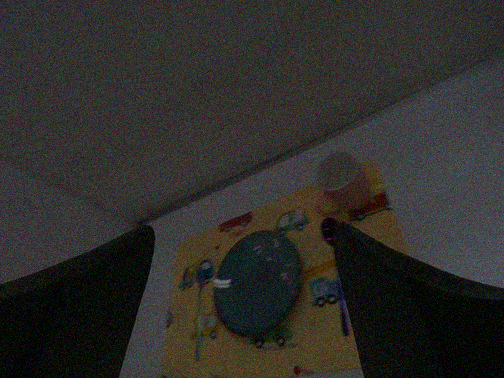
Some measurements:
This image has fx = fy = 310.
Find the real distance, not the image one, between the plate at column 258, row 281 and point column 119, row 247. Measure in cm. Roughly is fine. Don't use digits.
Fifty-four centimetres

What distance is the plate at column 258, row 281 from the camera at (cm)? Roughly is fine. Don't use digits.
Sixty-three centimetres

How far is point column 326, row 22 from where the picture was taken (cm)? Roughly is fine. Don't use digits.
Fifty-six centimetres

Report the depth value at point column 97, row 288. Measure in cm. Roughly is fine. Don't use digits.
Ten centimetres

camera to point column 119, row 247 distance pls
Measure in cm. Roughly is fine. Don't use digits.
Eleven centimetres

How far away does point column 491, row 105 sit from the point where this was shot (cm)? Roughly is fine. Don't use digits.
Fifty-four centimetres

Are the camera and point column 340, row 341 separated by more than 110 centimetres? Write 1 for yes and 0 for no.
0

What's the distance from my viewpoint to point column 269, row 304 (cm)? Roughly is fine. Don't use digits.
Fifty-nine centimetres

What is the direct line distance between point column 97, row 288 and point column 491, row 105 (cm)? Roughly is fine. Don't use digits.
Sixty-seven centimetres

